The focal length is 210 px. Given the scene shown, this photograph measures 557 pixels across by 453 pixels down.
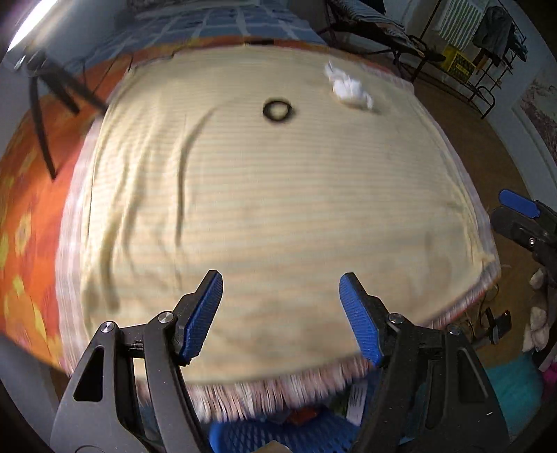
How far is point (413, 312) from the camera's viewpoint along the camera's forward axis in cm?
17.1

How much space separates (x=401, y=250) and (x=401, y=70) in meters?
1.462

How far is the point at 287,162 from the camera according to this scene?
0.210 meters

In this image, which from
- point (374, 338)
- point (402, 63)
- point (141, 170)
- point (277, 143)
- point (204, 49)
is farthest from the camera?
point (402, 63)

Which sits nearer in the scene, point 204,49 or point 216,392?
point 216,392

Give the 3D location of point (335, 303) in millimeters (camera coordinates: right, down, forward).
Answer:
(47, 69, 165)

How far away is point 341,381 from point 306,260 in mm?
115

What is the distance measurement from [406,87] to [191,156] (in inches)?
20.14

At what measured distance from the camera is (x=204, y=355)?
132 mm

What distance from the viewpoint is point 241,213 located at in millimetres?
181

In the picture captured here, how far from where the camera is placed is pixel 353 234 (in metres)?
0.192

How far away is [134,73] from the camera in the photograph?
246mm

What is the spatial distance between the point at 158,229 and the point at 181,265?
0.122 feet

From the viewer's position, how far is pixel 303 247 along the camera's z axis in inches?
7.03

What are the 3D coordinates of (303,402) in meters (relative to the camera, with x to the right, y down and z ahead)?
(0.020, 0.148, 0.128)

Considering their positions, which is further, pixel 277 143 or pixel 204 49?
pixel 204 49

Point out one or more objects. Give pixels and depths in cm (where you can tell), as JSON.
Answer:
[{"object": "cream blanket", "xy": [279, 215], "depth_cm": 18.6}, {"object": "crumpled white tissue", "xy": [348, 91], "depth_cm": 25.6}, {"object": "pinkish-white fringe", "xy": [265, 390], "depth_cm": 12.9}, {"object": "orange bedsheet", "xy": [21, 222]}, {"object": "black ring", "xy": [277, 110]}, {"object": "bright blue perforated basket", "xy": [279, 434]}]

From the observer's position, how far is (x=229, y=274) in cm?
16.0
